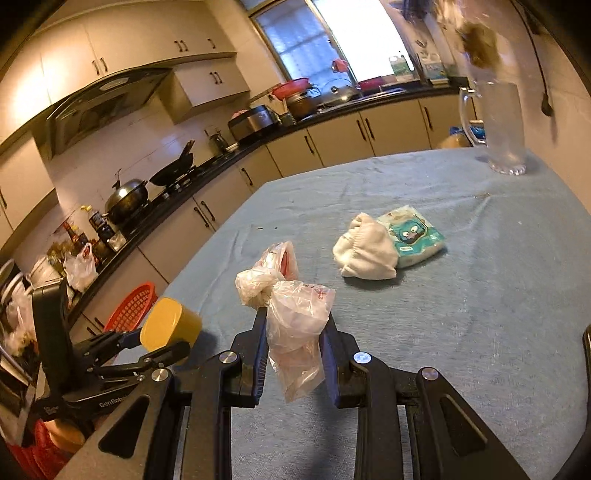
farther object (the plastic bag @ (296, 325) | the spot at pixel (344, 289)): spot at pixel (344, 289)
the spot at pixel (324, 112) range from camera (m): 1.27
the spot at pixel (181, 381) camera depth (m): 0.07
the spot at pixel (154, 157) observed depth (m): 1.31
